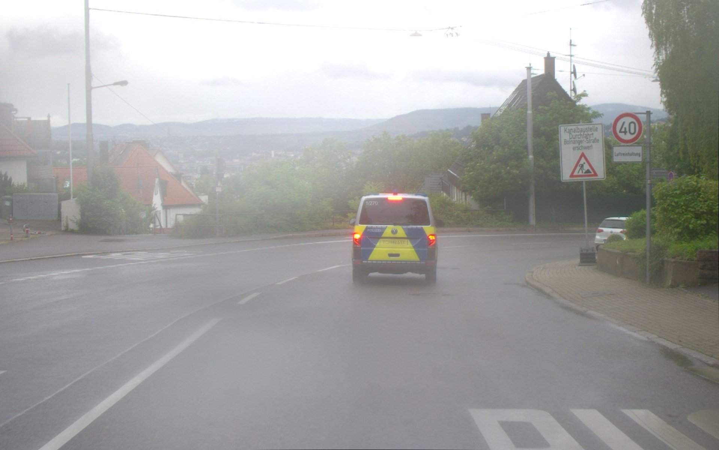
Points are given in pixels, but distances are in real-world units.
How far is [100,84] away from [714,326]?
138 feet

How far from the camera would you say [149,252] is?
3823cm

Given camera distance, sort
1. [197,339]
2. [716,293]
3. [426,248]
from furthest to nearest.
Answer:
[426,248], [716,293], [197,339]

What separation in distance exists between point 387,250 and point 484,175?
43.0 metres

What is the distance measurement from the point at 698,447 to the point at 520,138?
61514 millimetres

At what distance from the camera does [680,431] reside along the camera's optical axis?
887cm

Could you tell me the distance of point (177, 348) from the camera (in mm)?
13772

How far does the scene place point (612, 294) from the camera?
22.1 meters

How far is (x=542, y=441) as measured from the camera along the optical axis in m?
8.45

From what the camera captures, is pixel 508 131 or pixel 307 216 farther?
pixel 508 131

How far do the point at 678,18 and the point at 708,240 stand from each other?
1160 inches

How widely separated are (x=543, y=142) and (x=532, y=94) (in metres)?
9.90

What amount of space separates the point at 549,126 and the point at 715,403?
62.4 meters

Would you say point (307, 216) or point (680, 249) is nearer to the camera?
point (680, 249)

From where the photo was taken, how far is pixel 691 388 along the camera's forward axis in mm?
10916

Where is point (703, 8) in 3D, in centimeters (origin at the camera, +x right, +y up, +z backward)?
(1331, 807, -4929)

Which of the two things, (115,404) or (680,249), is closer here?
(115,404)

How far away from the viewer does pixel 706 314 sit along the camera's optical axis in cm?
1772

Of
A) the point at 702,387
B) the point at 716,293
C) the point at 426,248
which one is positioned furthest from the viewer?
the point at 426,248

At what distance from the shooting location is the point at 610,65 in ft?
78.6

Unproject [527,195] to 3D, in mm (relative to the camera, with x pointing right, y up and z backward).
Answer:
(9176, 1341, -69050)

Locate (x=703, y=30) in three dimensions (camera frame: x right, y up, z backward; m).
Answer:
(13.40, 7.30, -49.58)

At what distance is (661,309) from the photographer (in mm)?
18971
